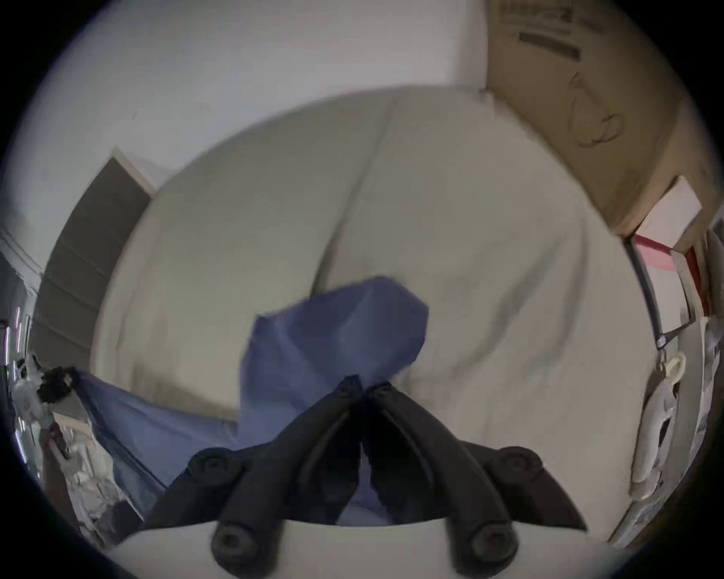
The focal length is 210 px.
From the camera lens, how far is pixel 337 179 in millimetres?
260

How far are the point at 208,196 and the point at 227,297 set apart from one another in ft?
0.992

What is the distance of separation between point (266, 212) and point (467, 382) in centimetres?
30.2

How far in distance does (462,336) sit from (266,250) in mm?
223

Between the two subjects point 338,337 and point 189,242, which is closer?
point 338,337

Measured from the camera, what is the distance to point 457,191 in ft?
0.697

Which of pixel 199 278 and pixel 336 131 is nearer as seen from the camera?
pixel 199 278

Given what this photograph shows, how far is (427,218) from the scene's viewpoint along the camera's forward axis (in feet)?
0.671

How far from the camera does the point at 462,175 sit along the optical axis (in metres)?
0.222

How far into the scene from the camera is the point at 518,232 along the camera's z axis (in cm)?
17.8

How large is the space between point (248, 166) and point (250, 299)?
32.7 cm

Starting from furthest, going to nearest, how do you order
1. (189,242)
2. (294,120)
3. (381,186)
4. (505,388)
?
(294,120)
(189,242)
(381,186)
(505,388)

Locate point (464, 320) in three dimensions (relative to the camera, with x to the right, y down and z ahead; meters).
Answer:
(0.082, 0.024, 0.158)

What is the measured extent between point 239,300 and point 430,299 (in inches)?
7.75

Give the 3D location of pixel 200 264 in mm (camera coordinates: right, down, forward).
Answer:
(-242, -39, 260)

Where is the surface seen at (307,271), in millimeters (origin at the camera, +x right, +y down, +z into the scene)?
(-54, -18, 207)

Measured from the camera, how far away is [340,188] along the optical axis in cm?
25.0

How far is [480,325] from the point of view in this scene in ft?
0.503

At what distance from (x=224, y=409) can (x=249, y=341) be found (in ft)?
0.268

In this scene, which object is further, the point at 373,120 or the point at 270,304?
the point at 373,120

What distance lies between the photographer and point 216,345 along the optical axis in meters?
0.197

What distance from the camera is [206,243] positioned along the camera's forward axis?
0.277 meters

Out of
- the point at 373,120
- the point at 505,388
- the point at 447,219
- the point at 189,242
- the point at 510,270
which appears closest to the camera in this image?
the point at 505,388
